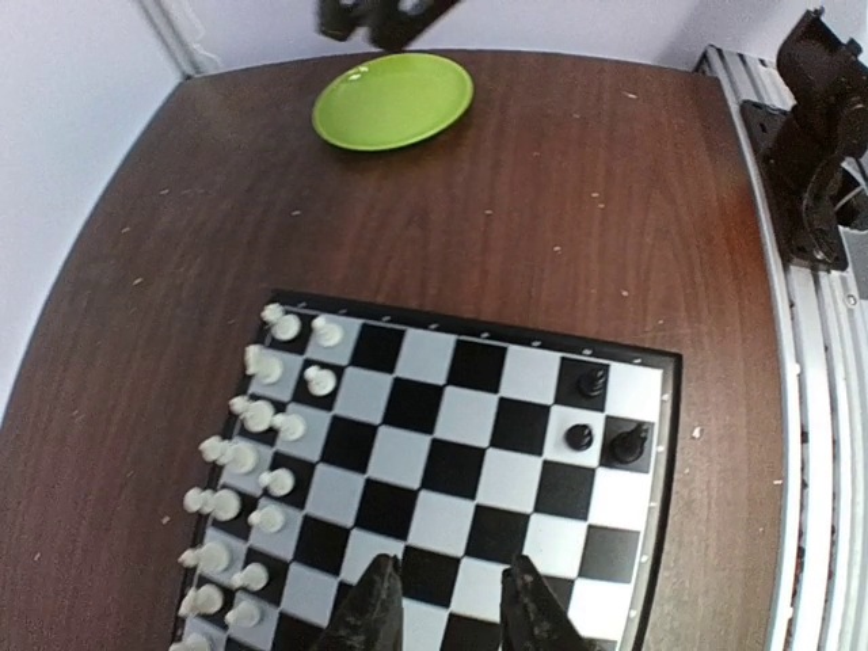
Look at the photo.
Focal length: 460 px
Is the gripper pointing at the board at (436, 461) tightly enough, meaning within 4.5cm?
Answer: no
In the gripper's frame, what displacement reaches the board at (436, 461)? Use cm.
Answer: 0.8cm to the left, 8.1cm down, 13.8cm forward
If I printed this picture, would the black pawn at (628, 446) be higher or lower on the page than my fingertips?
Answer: higher
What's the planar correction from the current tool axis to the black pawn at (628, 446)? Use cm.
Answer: 9.9cm to the right, 6.5cm down
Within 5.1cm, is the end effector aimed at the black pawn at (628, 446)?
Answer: no
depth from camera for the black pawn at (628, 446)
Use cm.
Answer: 23.6cm
